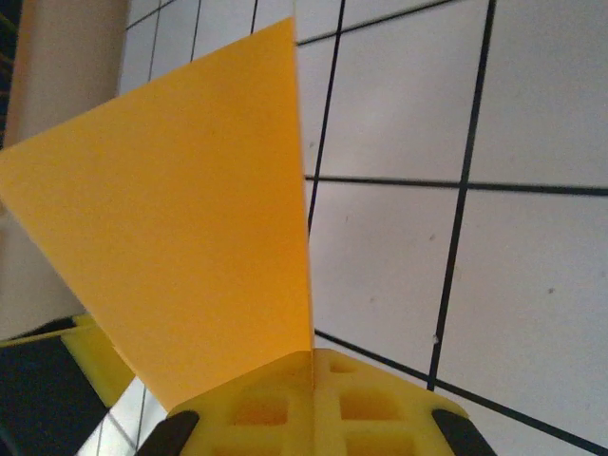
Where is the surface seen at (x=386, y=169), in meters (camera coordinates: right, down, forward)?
(0.048, -0.036, 0.219)

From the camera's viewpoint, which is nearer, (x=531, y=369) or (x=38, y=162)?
(x=38, y=162)

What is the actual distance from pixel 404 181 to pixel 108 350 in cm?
16.6

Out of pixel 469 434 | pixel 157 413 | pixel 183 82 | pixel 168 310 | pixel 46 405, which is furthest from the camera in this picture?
pixel 157 413

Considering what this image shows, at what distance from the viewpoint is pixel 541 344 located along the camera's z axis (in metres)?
0.159

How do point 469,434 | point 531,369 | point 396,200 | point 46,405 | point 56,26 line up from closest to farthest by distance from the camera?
point 469,434, point 46,405, point 531,369, point 396,200, point 56,26

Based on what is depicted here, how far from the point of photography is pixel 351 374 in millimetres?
76

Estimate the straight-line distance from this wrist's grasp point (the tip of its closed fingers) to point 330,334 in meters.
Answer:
0.147

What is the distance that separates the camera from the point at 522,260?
16.7 cm

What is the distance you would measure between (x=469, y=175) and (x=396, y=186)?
1.60 inches

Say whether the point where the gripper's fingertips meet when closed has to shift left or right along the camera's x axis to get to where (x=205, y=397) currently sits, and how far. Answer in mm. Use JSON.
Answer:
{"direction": "left", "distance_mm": 20}

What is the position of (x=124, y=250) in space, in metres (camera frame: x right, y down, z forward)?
(-0.051, 0.005, 0.107)

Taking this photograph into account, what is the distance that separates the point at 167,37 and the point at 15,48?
237 mm

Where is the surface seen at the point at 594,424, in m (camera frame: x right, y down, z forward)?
(0.114, 0.075, 0.146)

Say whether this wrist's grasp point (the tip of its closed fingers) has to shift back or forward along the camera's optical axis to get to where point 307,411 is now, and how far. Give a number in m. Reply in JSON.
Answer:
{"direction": "back", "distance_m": 0.030}

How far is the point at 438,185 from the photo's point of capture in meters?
0.196

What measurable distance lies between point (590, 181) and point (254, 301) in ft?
0.475

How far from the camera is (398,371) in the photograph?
0.666 feet

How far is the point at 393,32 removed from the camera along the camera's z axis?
22.3 centimetres

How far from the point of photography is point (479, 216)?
0.181m

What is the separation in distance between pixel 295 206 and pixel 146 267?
0.047 m

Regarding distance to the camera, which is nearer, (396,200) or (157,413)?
(396,200)

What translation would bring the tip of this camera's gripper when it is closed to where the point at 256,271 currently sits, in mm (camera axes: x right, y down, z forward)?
(-15, -23, 14)

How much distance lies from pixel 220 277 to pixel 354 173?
0.146 m

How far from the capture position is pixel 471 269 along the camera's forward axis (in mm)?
182

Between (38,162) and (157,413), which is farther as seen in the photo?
(157,413)

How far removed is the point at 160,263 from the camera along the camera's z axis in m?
0.108
